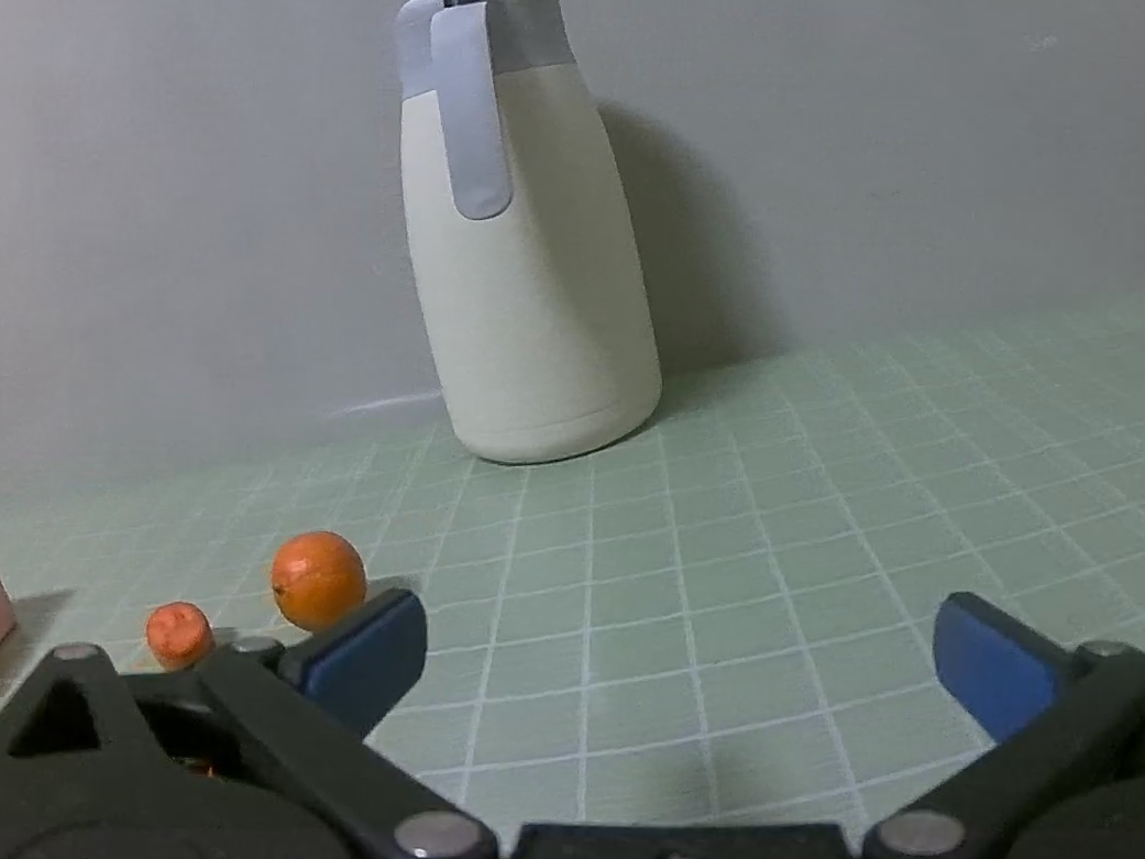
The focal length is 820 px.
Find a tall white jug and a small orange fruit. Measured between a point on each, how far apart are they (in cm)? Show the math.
Tall white jug: at (523, 242), depth: about 40.5 cm
Small orange fruit: at (315, 574), depth: about 29.5 cm
Difference across the image: about 16.3 cm
Depth difference = 40.5 - 29.5 = 11.0 cm
Straight-line distance = sqrt(difference across the image^2 + depth difference^2) = sqrt(16.3^2 + 11.0^2) = 19.7 cm
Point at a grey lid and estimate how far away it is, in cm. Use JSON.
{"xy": [528, 33], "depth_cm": 39.1}
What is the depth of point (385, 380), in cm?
56.8
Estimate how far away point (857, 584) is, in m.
0.292
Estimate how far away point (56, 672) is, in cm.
7.3
